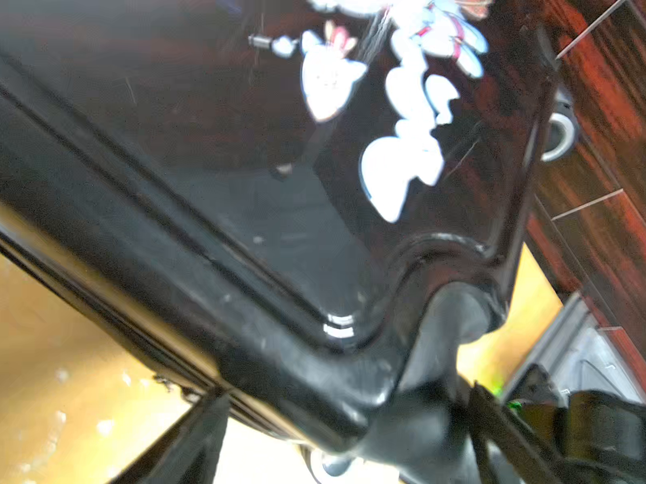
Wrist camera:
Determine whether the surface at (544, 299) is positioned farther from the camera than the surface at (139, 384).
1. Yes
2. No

1.

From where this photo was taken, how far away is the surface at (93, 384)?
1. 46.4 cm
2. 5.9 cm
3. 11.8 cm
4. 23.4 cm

4.

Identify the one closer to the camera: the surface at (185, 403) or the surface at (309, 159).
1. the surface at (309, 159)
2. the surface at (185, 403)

1.

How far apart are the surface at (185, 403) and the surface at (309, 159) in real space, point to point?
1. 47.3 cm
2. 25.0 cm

2.

